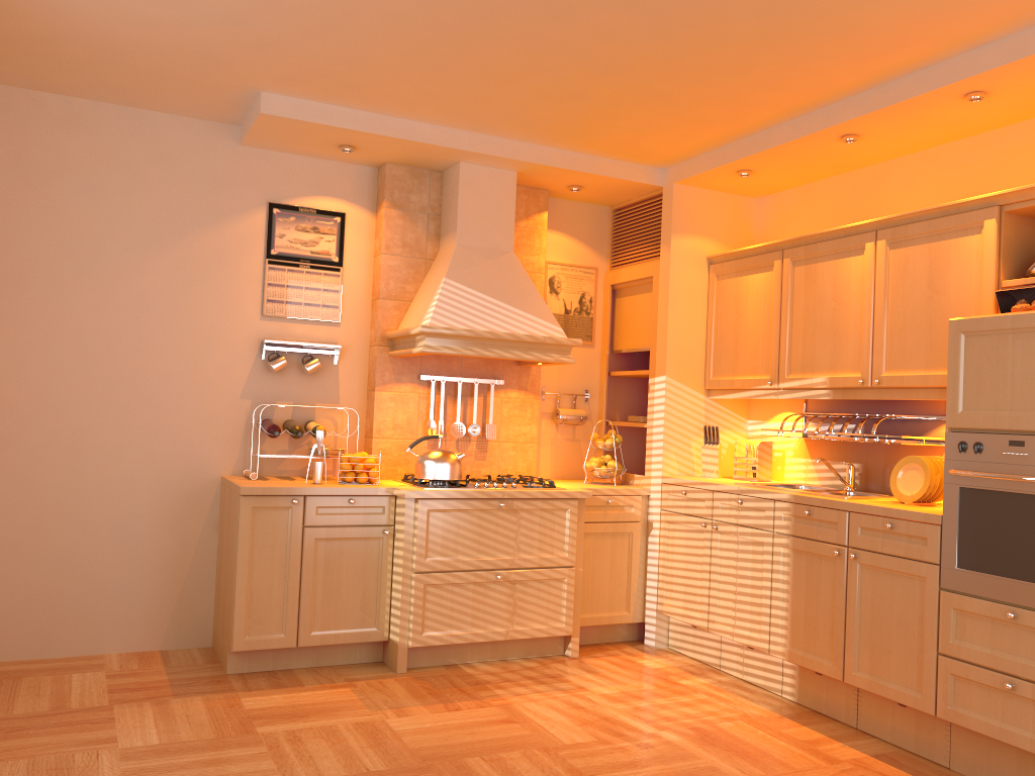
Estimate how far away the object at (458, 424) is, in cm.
499.7
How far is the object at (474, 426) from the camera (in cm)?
505.4
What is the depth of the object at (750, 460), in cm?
494.2
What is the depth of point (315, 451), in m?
4.357
